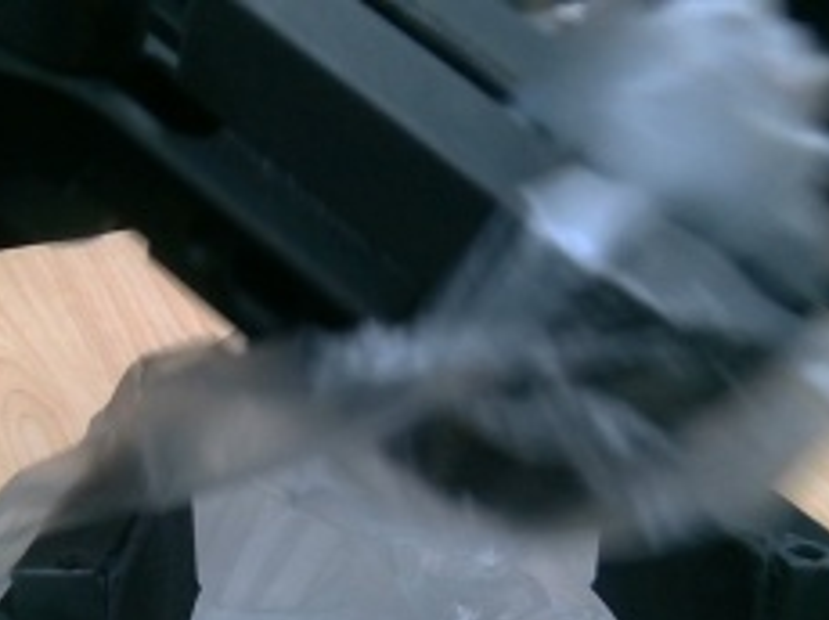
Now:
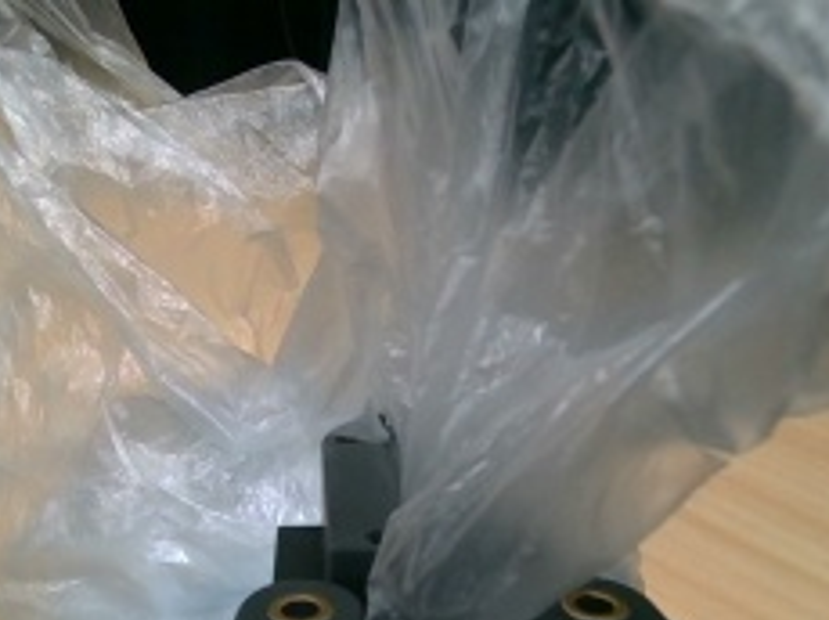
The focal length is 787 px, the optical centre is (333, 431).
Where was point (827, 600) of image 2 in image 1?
out of view
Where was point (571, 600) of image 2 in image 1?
on the gripper
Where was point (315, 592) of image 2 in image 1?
on the gripper
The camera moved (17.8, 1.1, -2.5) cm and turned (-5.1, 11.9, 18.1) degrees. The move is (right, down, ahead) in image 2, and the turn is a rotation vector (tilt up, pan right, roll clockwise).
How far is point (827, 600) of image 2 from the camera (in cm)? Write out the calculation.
Match in image 1: out of view, so can't triangulate
Depth by eye ≈ 32.0 cm
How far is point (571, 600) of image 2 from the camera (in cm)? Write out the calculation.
Match in image 1: it moves with the camera, so can't triangulate
Depth by eye ≈ 7.6 cm
